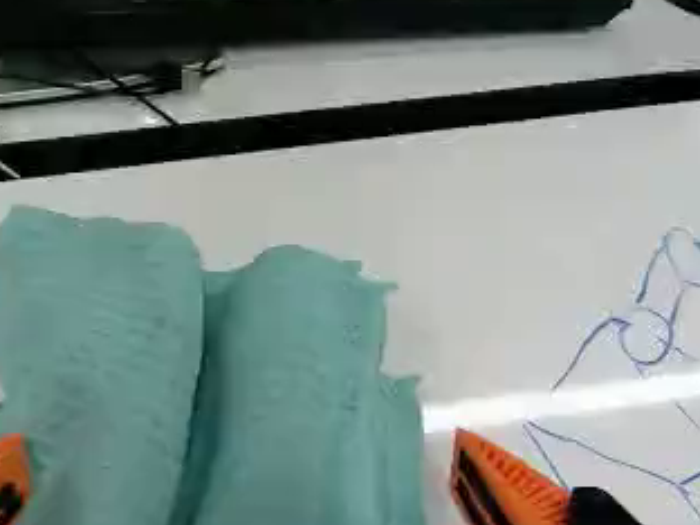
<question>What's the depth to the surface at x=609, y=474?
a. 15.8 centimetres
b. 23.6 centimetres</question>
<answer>b. 23.6 centimetres</answer>
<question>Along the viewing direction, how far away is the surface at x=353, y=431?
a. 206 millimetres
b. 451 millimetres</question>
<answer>a. 206 millimetres</answer>
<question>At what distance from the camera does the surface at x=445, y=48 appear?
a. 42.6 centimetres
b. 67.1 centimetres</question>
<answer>a. 42.6 centimetres</answer>
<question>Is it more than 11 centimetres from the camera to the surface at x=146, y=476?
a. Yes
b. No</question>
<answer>a. Yes</answer>
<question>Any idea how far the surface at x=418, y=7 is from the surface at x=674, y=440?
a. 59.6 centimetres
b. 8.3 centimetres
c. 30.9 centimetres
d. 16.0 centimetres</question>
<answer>c. 30.9 centimetres</answer>
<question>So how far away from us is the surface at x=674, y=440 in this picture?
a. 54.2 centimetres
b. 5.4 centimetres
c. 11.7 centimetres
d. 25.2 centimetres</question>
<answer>d. 25.2 centimetres</answer>
